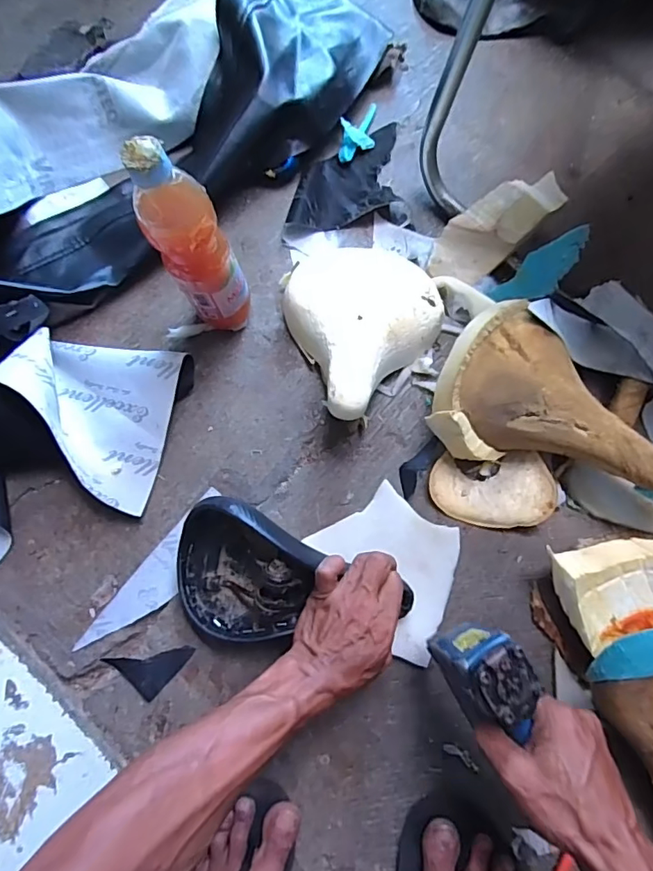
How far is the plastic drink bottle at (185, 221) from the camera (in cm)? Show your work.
Edges: (136, 137), (234, 331)
Physical span ≈ 21.3 cm
Span in the image = √((234 − 136)² + (331 − 137)²) = 217 px
Focal length ≈ 510 px
Distance = focal length × physical span ÷ span in the image = 510 × 21.3 ÷ 217 = 50.1 cm
